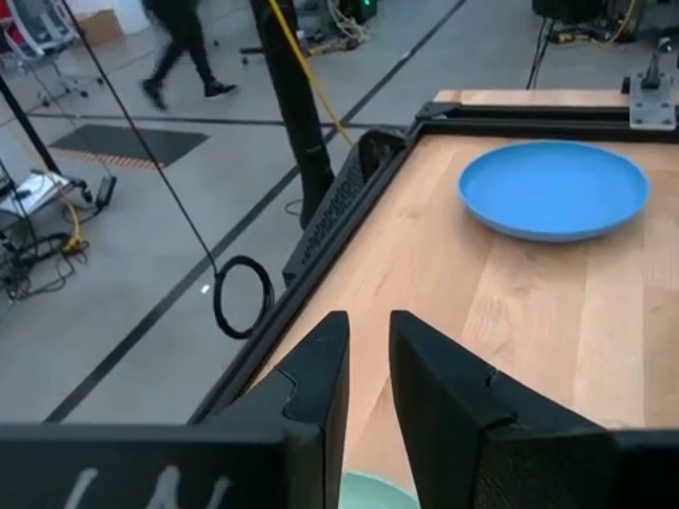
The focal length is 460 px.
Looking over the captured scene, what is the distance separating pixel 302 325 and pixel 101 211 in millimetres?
2495

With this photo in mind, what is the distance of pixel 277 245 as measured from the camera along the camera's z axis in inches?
79.19

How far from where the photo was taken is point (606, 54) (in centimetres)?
300.3

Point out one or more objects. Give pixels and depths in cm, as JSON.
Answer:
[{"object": "wooden table", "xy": [550, 306], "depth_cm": 42.2}, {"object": "blue plate", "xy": [555, 190], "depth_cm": 54.2}]

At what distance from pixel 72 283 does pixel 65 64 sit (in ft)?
12.99

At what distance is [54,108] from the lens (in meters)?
4.12

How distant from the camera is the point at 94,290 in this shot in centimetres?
197.9

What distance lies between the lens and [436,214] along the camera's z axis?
56.2 cm

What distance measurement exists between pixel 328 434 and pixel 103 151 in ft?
11.95

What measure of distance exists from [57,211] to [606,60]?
348.2 cm

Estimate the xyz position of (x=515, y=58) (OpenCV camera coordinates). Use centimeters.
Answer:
(123.4, -137.5, 324.2)

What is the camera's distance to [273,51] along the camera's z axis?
4.841 ft

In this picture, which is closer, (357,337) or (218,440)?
(218,440)

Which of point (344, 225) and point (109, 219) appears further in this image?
point (109, 219)

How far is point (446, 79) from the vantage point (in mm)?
3171

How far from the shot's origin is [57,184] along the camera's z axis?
2.51 meters

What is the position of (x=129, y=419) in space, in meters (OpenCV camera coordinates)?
(-0.664, 0.521, 1.416)

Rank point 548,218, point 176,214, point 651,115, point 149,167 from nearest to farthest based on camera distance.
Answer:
point 548,218, point 651,115, point 176,214, point 149,167
